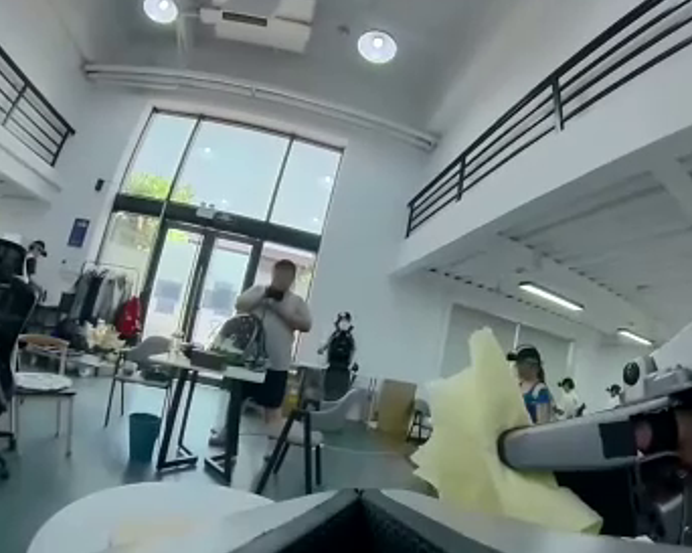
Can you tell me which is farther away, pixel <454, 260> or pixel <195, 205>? pixel <195, 205>
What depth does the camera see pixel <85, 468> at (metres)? roughly 1.25 metres
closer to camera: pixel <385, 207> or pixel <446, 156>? pixel <446, 156>
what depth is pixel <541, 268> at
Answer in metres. roughly 3.42 metres
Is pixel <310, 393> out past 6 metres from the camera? no
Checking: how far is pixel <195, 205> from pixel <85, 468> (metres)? roughly 4.30 metres
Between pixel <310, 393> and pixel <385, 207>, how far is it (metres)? roughly 3.23 metres
